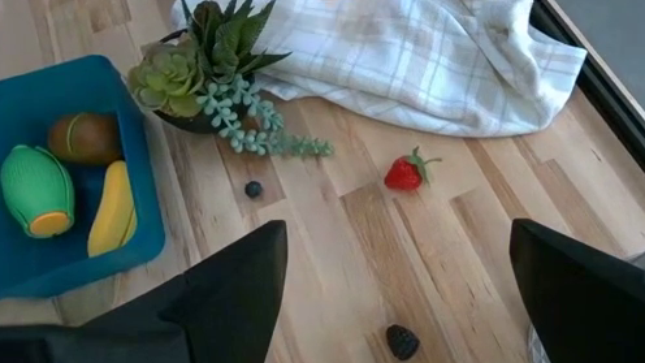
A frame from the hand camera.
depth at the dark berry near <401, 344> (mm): 329
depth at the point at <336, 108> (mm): 426
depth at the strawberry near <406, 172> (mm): 369
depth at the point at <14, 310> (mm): 374
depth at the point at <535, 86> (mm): 381
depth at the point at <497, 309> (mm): 343
